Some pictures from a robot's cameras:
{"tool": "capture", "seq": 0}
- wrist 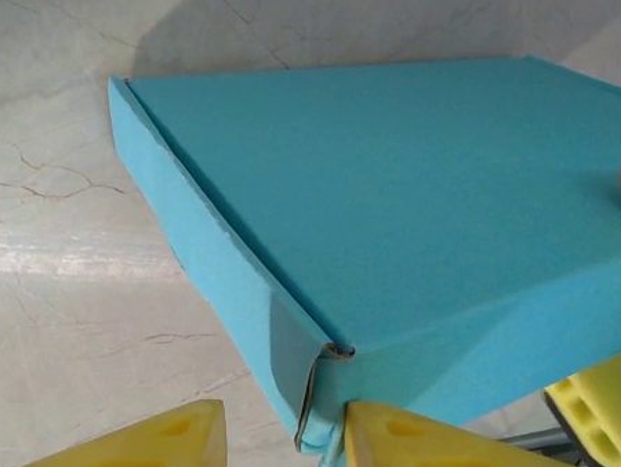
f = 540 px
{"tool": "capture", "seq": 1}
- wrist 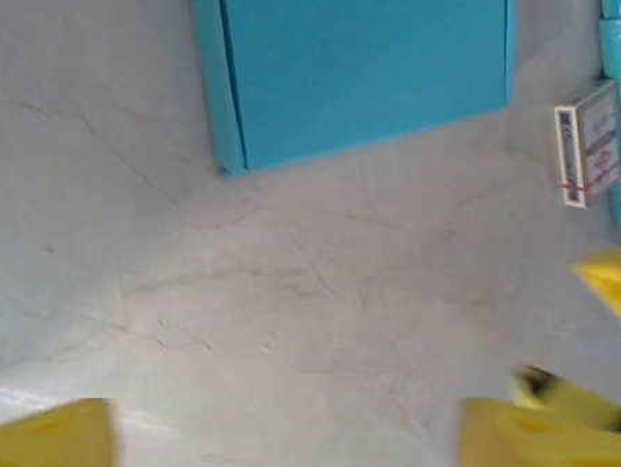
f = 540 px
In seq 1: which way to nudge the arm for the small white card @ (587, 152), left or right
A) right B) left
A
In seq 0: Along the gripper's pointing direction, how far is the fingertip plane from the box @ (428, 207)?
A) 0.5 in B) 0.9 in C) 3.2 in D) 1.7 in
D
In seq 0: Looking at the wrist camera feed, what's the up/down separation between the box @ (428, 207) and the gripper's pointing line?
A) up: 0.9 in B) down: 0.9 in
A
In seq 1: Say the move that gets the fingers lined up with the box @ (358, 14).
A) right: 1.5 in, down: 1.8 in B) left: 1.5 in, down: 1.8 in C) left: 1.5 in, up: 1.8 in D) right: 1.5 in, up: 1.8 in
D
